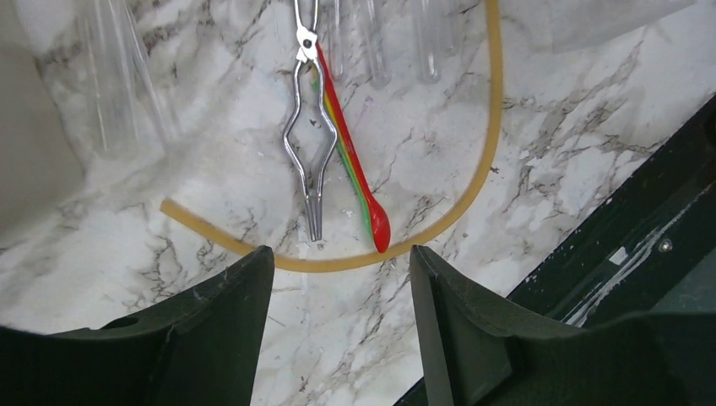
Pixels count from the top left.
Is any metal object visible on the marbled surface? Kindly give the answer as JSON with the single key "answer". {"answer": "yes"}
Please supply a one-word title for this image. Labware
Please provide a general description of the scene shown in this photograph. A marbled white and grey surface holds metal tongs, slender coloured utensils including a red one with a spoon-like end, and a long tan tube lying in a curve. Several clear, tube-like items are near the top of the view, and a black edge with a dark area beyond it is at the right. Two dark gripper fingers extend into the view from the bottom.
the depth at the red-tipped spoon-like dropper at (359, 182)? Use millimeters. Leave out the unit. 247
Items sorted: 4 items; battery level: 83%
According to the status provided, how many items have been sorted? 4 items
